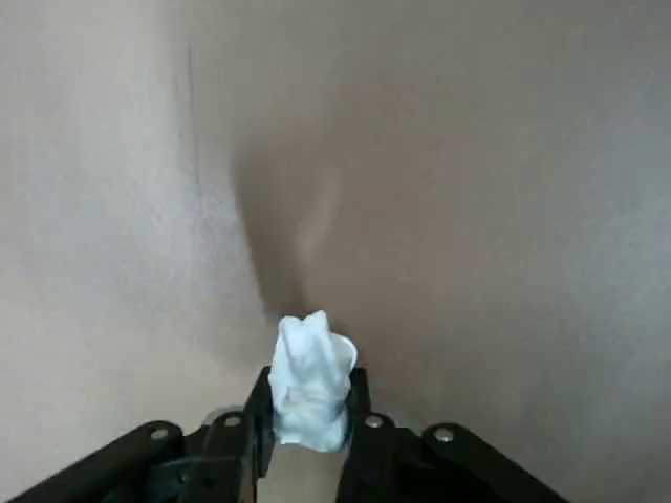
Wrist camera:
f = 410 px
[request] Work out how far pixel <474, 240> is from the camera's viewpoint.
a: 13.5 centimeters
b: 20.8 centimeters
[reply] a
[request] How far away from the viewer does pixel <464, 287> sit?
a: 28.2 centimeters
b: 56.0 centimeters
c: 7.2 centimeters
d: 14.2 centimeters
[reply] d
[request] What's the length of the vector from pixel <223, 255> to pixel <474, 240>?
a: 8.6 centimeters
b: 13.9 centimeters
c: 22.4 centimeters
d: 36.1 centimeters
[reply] a
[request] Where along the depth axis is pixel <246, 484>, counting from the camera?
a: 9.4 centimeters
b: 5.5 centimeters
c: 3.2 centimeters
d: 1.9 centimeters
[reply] a
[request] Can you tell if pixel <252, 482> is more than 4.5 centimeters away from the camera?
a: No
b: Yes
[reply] b
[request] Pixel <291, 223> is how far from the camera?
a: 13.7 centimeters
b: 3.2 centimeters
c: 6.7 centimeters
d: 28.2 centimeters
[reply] a
